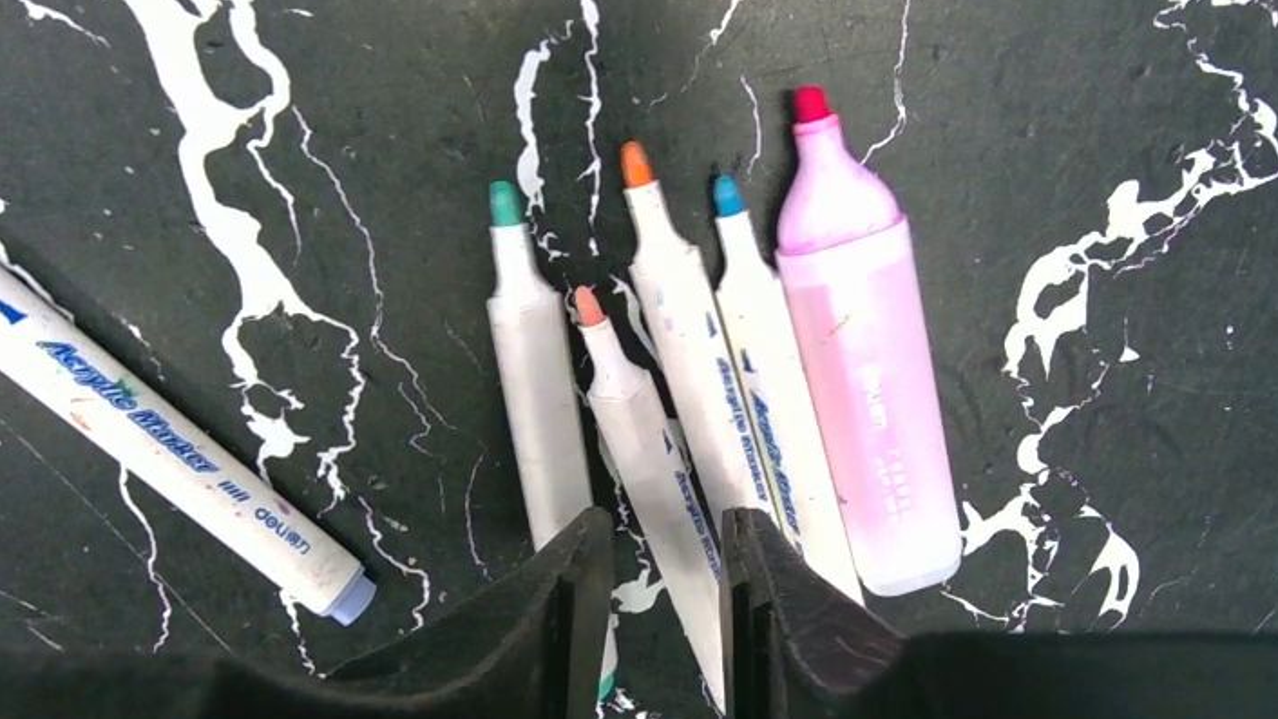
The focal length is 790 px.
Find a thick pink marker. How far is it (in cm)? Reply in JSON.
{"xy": [844, 227], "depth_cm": 13.3}
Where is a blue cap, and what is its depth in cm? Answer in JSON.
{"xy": [348, 607], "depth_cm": 15.8}
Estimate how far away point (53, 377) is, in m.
0.131
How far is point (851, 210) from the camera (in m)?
0.132
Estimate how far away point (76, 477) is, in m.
0.149
